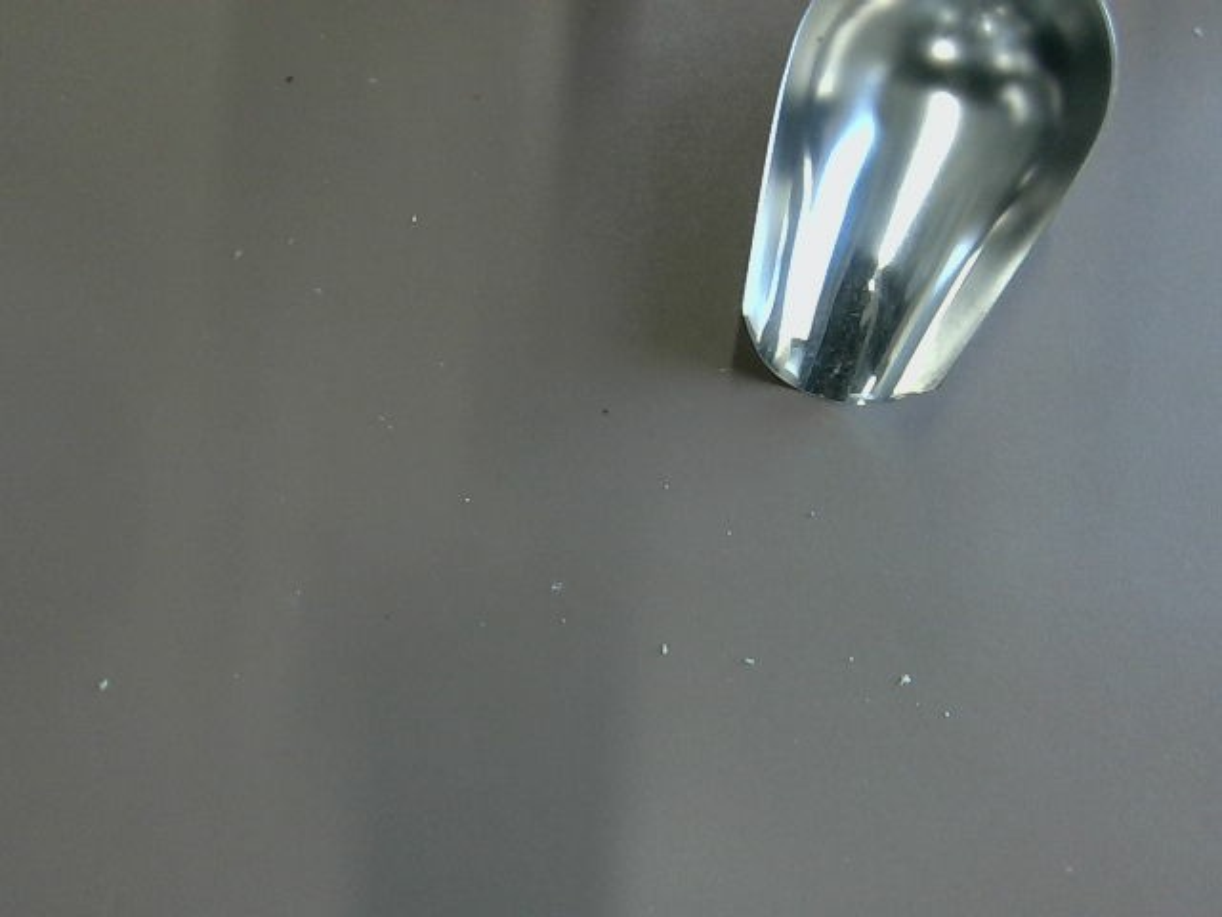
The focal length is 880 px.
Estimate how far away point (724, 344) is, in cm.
30.6
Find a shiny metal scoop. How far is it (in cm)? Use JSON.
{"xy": [927, 191], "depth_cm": 28.3}
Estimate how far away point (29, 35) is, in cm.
32.6
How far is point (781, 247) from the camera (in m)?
0.283
